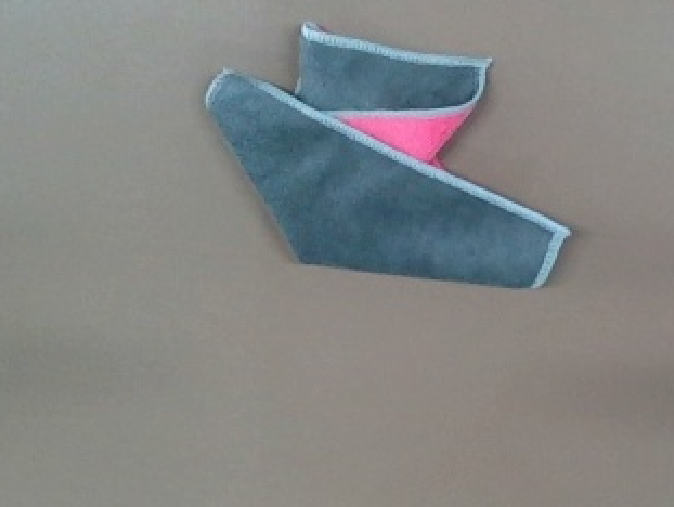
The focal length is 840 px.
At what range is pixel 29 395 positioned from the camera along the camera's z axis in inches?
23.70

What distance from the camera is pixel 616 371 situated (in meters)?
0.546

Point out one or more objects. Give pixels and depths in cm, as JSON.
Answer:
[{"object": "towel", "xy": [389, 206], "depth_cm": 52.6}]

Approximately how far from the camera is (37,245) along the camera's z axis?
0.577 metres

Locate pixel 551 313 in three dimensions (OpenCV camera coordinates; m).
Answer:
(0.143, 0.040, 0.544)

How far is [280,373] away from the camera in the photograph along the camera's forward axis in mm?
577

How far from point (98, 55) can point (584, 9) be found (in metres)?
0.298

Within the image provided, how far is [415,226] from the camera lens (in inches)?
20.82

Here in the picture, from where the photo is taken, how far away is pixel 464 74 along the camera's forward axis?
517mm

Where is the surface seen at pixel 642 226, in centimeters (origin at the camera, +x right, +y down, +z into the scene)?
(19.8, -1.8, 52.4)

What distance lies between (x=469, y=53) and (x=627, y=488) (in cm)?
31.8

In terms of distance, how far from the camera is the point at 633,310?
536mm

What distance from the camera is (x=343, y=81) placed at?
515mm

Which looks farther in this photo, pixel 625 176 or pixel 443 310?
pixel 443 310

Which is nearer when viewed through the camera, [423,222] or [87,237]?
[423,222]

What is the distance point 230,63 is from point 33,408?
0.884 feet

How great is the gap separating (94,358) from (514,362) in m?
0.280
